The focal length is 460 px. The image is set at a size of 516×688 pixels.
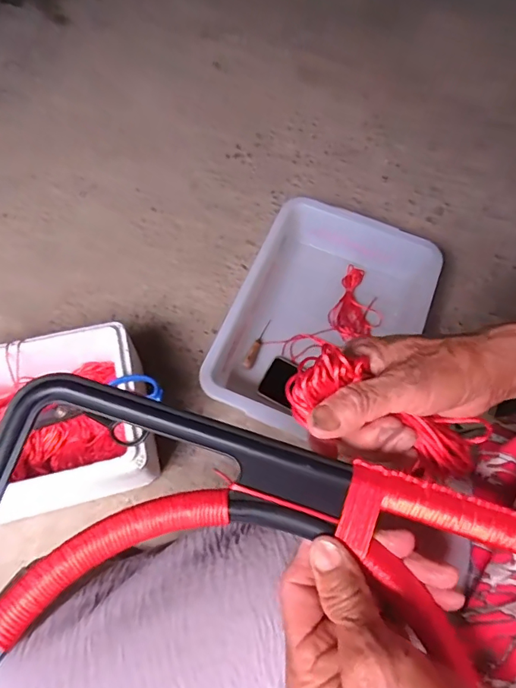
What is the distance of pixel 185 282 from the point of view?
35.12 inches

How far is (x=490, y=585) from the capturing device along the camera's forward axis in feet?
0.858

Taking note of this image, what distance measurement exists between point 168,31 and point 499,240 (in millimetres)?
1007

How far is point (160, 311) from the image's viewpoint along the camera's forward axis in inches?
33.98

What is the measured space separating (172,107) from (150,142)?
0.128 meters

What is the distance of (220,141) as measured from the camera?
1.070 meters

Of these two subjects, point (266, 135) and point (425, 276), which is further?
point (266, 135)

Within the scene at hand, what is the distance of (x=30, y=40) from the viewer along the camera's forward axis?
1.214 metres

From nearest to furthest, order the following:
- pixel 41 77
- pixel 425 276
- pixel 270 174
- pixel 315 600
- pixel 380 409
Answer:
pixel 315 600, pixel 380 409, pixel 425 276, pixel 270 174, pixel 41 77

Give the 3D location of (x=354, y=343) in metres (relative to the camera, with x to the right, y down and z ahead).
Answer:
(0.062, 0.000, 0.295)

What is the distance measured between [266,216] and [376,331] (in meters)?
0.337

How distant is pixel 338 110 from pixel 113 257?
654 millimetres

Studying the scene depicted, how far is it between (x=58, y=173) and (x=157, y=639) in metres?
1.011

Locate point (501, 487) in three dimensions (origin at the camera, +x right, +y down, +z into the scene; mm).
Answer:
(157, 93, 299)

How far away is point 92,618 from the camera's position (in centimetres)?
23.6

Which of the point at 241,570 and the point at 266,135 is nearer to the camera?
the point at 241,570

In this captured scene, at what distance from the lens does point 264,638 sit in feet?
0.806

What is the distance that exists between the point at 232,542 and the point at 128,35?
1.395 m

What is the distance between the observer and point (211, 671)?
0.785 feet

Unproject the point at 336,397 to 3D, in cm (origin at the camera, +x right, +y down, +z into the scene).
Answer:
(4.5, 3.0, 26.4)

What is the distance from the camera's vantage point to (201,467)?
0.741 m

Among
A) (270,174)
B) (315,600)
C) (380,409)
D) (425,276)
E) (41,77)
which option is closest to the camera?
(315,600)

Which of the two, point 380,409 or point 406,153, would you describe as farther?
point 406,153
